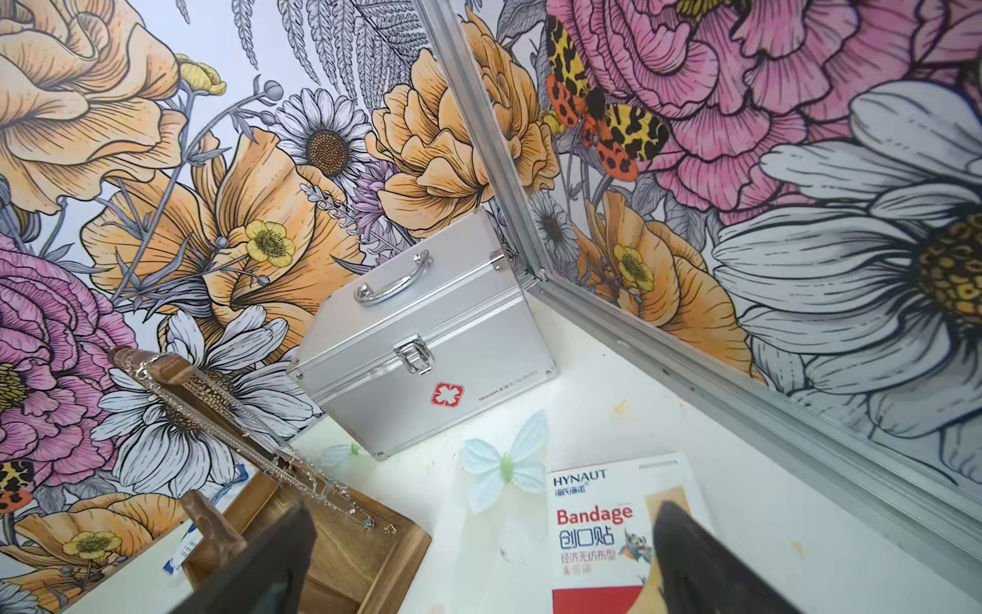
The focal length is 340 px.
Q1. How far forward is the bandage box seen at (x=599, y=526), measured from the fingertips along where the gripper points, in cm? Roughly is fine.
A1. 9 cm.

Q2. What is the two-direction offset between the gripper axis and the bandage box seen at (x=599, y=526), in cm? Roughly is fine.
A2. 8 cm to the right / 13 cm down.

